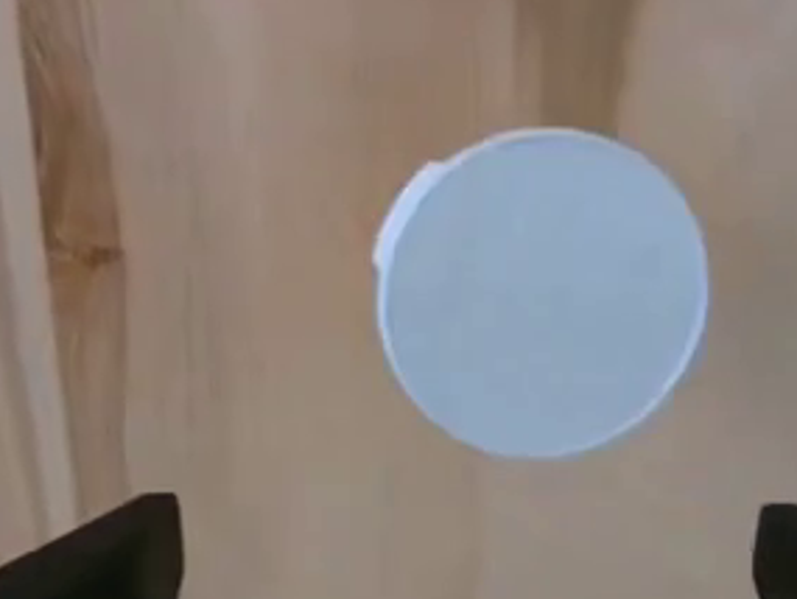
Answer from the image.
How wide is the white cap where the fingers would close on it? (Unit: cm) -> 4.4
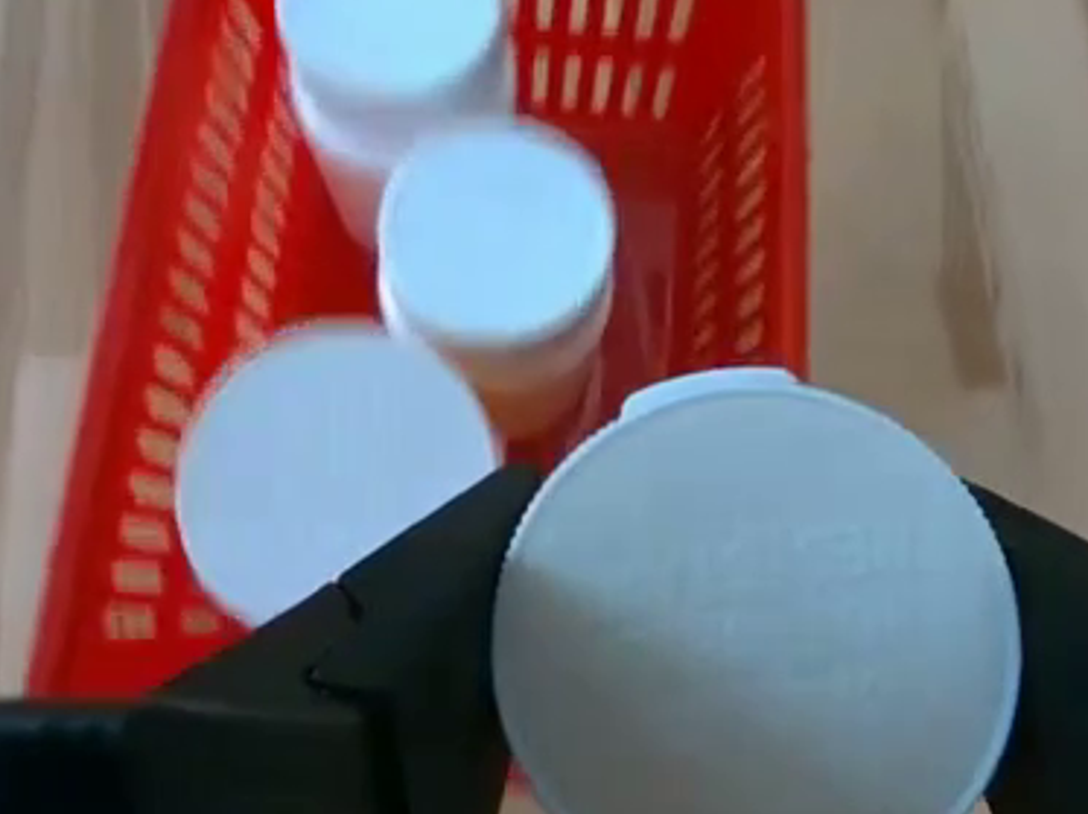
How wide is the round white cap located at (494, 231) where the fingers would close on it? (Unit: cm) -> 3.5
